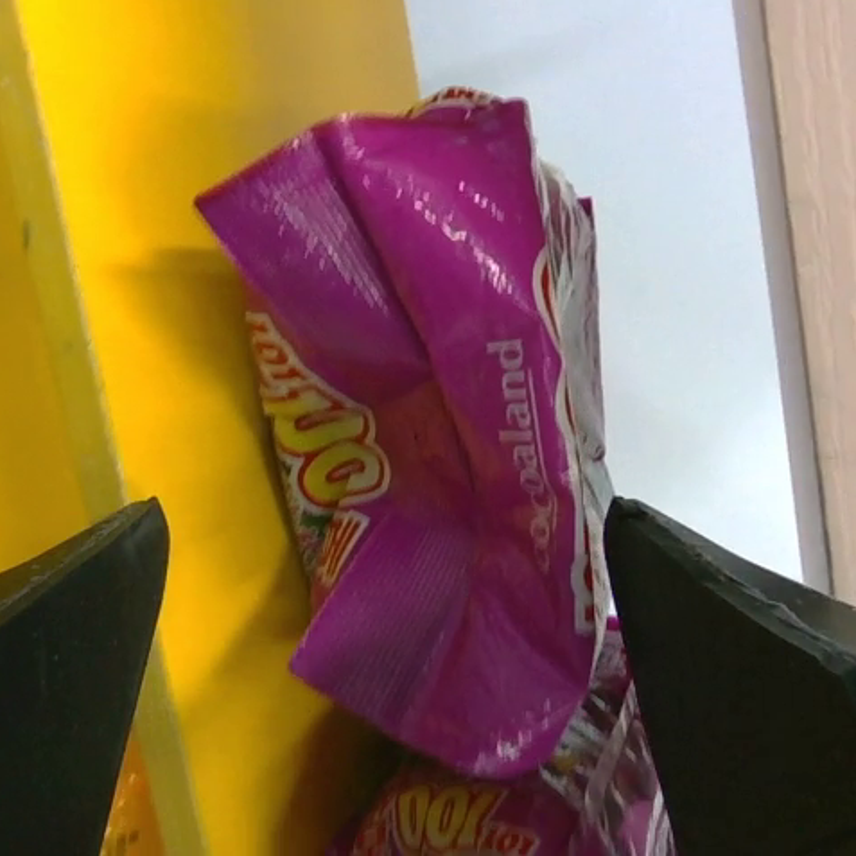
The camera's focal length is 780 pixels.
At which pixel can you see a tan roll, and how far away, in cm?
I don't see a tan roll.
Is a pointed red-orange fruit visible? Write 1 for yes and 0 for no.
0
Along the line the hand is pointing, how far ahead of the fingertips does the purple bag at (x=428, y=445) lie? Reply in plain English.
Counting only the direction the gripper points, the purple bag at (x=428, y=445) is ahead of the jaw tips by 1.5 cm.
